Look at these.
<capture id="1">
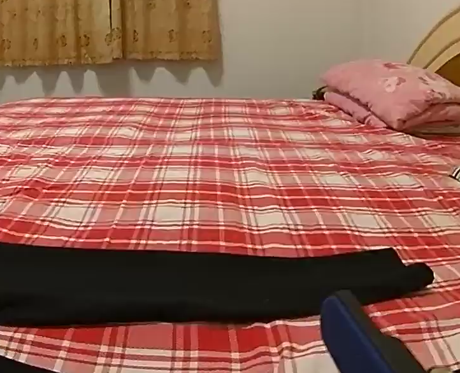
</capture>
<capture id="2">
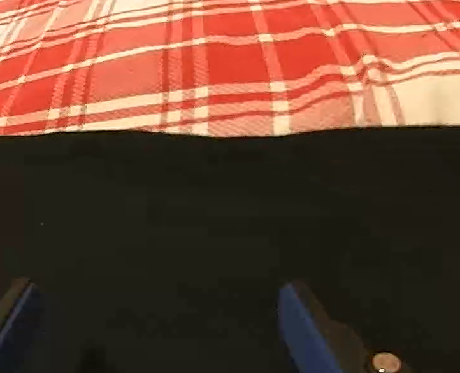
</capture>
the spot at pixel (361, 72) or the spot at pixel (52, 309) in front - The spot at pixel (52, 309)
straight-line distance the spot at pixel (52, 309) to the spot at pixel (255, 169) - 0.3 ft
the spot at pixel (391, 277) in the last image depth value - 0.4 ft
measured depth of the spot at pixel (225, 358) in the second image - 0.4 ft
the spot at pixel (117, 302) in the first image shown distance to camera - 1.1 ft
